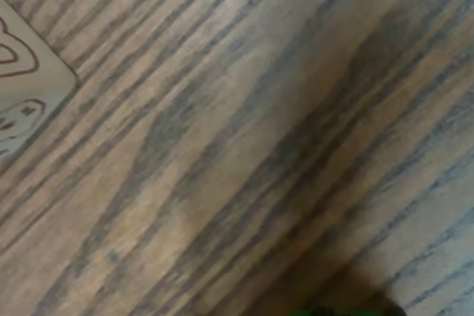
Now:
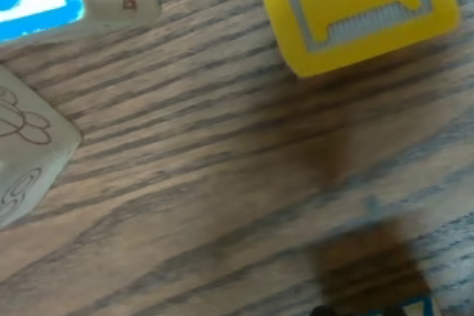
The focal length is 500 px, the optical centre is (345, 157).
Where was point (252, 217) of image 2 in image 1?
[34, 303]
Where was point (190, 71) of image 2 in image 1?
out of view
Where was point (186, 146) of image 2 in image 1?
out of view
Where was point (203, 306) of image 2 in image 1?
out of view
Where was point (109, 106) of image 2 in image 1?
out of view
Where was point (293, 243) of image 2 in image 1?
[76, 314]
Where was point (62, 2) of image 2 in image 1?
out of view
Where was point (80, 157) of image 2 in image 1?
out of view
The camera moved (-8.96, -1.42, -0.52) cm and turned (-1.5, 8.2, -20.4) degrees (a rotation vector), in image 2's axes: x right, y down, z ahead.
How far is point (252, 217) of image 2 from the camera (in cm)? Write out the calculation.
Match in image 1: (34, 303)
Lens distortion: small
Corrected for the turn = (34, 303) rotated by (1.5, -8.2, 20.4) degrees = (-107, 161)
Parallax in x = -107 - 252 = -359 px
Pixels from centre = -107 - 345 = -452 px
Depth = (focal length · move right - pixels from centre · move ahead) / parallax = (500 · (-8.96) - (-452) · (-0.52)) / (-359) = (-4480 - 235.04) / (-359) = -4715.04 / (-359) = 13.1 cm
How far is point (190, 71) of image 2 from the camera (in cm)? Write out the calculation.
Match in image 1: out of view, so can't triangulate
Depth by eye ≈ 12.1 cm
